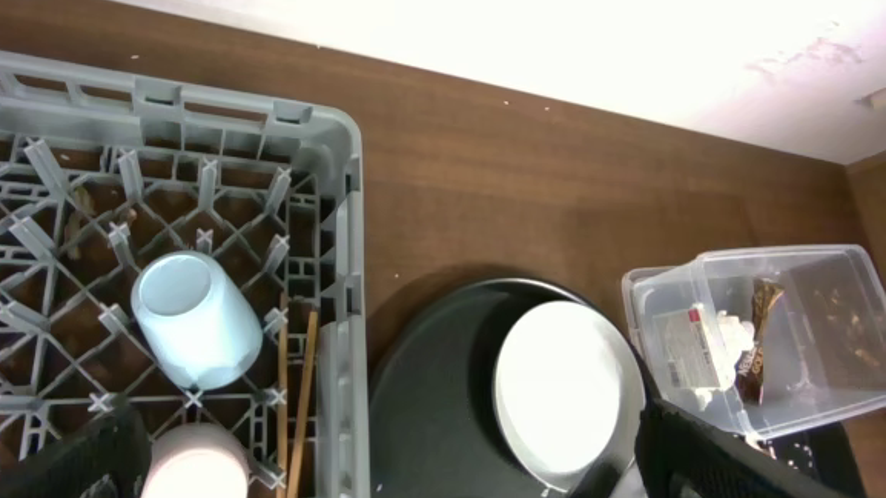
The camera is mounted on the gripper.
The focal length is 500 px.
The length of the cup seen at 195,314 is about 9 cm.
